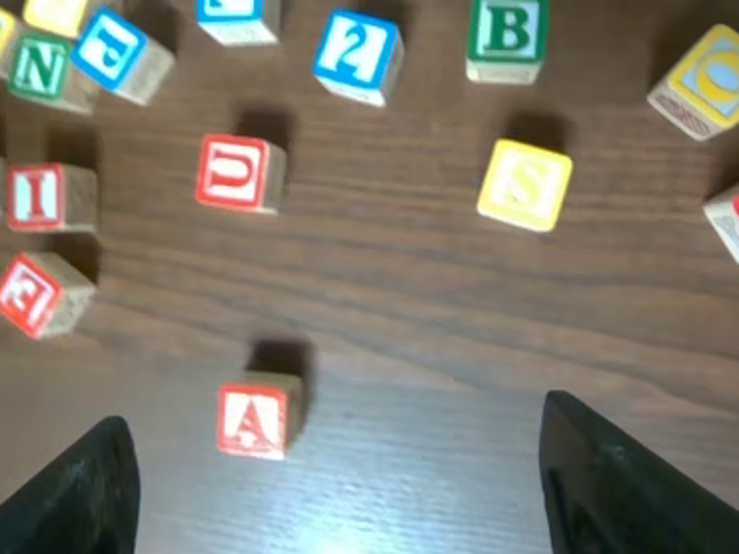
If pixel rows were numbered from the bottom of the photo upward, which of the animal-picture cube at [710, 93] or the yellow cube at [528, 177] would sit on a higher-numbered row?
the animal-picture cube
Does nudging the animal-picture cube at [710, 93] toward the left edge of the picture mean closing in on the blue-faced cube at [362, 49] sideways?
yes
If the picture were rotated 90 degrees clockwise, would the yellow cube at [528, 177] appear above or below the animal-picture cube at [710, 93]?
above
